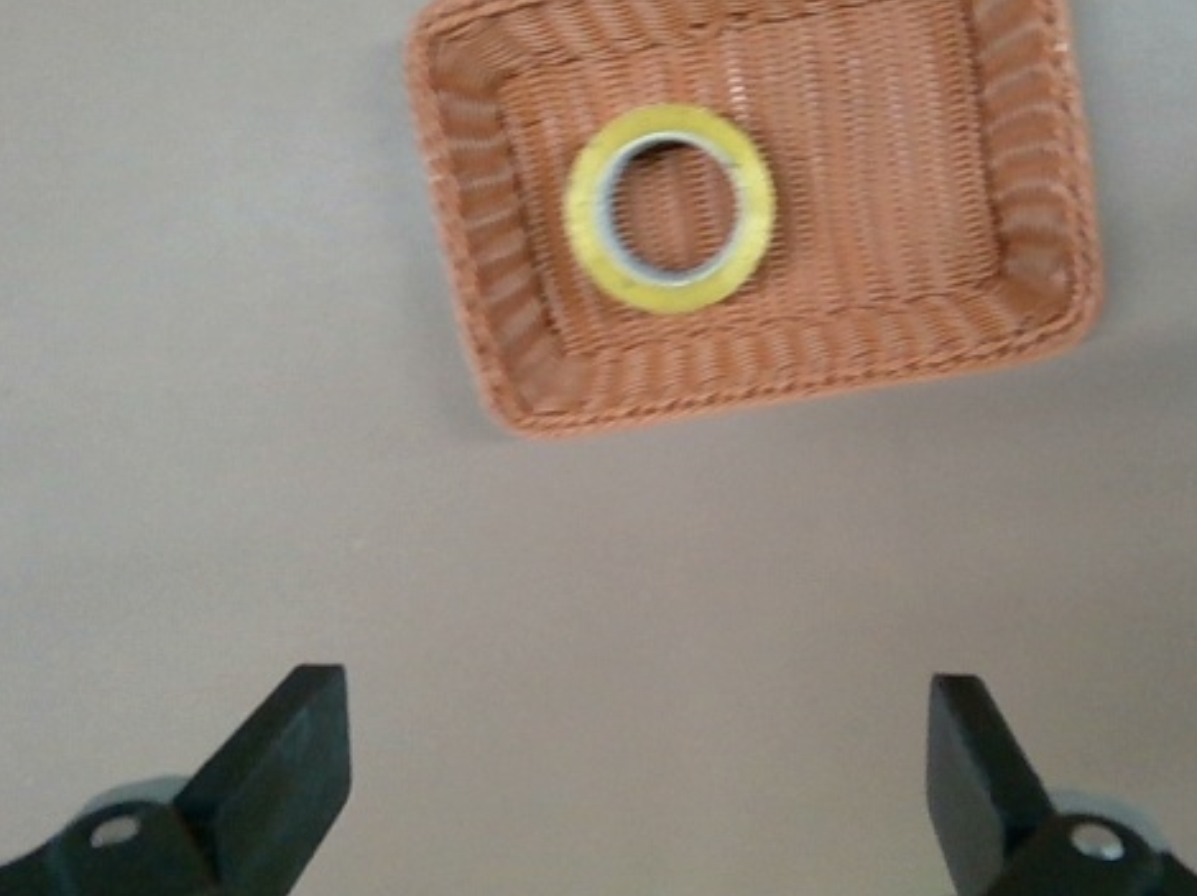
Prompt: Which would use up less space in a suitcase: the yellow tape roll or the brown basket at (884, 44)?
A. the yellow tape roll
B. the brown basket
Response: A

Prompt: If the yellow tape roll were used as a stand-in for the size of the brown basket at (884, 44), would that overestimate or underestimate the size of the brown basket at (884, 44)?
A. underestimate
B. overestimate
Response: A

